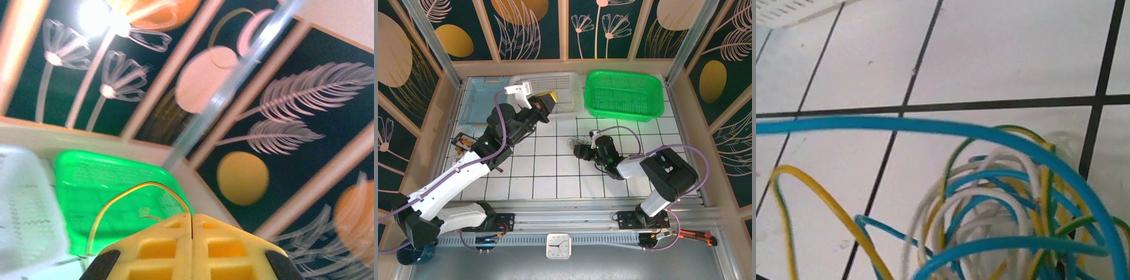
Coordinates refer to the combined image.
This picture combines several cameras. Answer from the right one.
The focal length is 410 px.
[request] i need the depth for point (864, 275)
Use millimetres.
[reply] 176 mm
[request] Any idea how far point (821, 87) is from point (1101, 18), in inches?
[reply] 7.0 in
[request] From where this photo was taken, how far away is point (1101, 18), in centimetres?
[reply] 15.6 cm
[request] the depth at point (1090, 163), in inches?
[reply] 5.2 in
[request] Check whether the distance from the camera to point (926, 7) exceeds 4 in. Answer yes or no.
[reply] yes
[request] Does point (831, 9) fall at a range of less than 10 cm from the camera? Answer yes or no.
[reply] no
